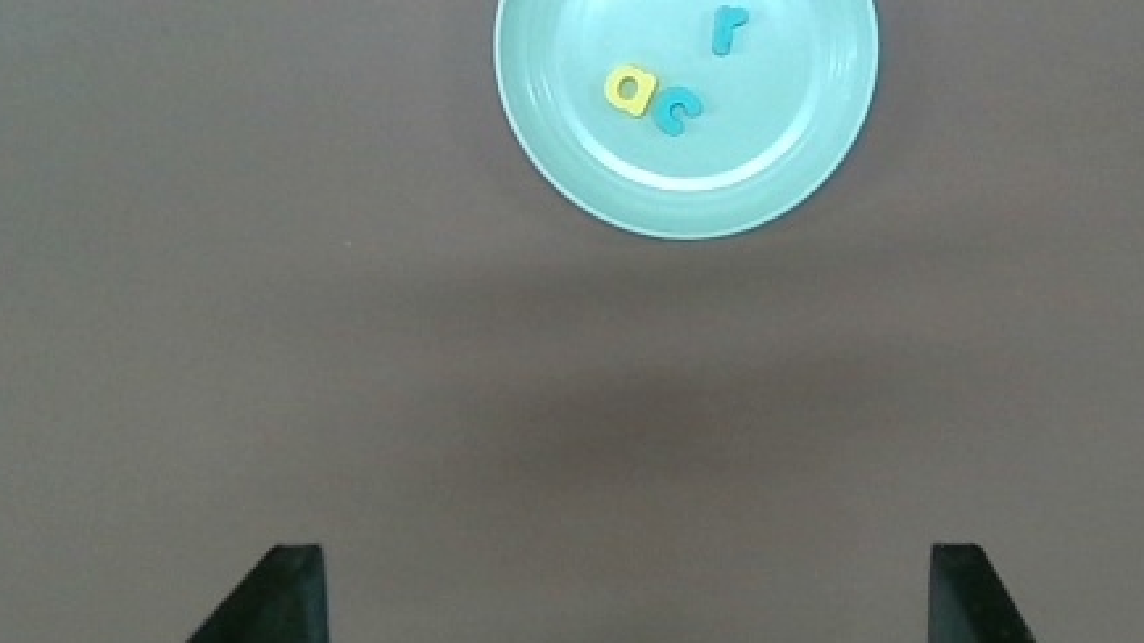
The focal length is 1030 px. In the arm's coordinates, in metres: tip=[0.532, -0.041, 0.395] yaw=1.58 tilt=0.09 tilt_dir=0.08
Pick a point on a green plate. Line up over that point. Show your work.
Green plate: at (684, 22)
Spot straight below the gripper: (672, 169)
Error right in the image ~ 0.008 m
Error up in the image ~ 0.079 m
Image right, in the arm's axes = (cos(yaw), sin(yaw)) = (cos(1.58), sin(1.58)) = (-0.009, 1.000)
Image up, in the arm's axes = (-sin(yaw), cos(yaw)) = (-1.000, -0.009)
Move = error right * image right + error up * image up = 0.008 * (-0.009, 1.000) + 0.079 * (-1.000, -0.009) = (-0.079, 0.007) m
Target = tip + move = (0.532, -0.041) + (-0.079, 0.007) = (0.453, -0.034) m
Distance to move = sqrt((-0.079)**2 + 0.007**2) = 0.079 m
Already lined up (within 0.02 m)? 0.079 >= 0.02, so no
